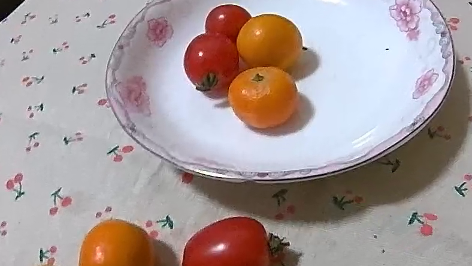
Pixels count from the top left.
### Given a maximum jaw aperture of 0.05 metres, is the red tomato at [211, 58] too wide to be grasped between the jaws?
no

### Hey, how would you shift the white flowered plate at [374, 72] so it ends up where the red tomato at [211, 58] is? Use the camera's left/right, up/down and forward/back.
left: 0.091 metres, up: 0.004 metres, forward: 0.001 metres

